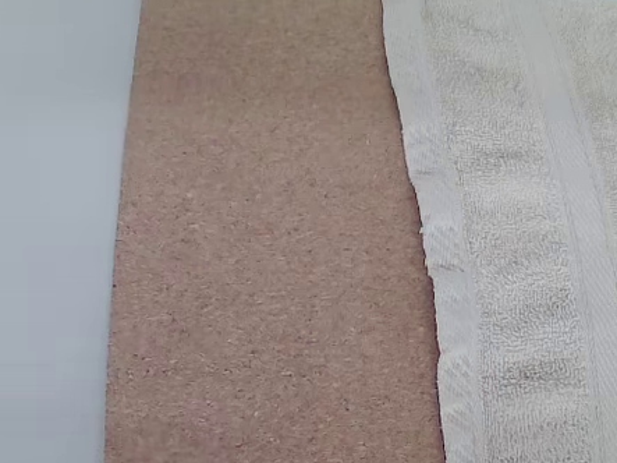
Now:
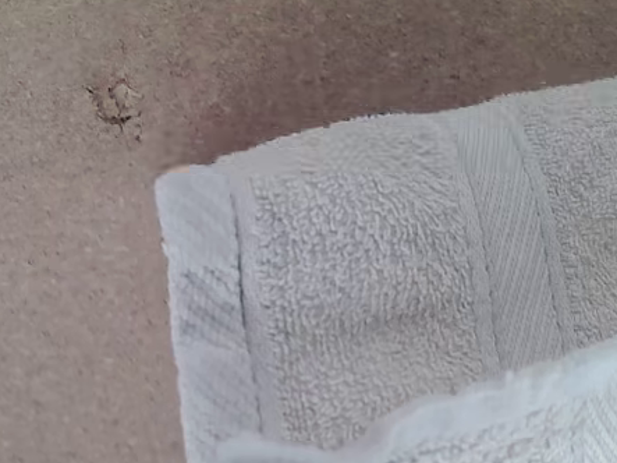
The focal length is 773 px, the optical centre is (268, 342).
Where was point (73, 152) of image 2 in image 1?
[400, 187]
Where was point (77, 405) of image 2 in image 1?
[395, 358]
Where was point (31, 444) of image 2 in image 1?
[355, 384]
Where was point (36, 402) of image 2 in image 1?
[364, 353]
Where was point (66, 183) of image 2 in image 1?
[395, 206]
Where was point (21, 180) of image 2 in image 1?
[363, 199]
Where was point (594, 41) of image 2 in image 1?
out of view
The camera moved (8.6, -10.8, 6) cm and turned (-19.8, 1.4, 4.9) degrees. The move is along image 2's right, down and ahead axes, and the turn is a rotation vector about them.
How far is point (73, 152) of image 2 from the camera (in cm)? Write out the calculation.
Same point in image 1: (400, 187)
Lens distortion: too large to triangulate
Estimated depth ≈ 19.2 cm
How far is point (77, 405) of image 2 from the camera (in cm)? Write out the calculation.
Same point in image 1: (395, 358)
Lens distortion: too large to triangulate
Estimated depth ≈ 20.0 cm
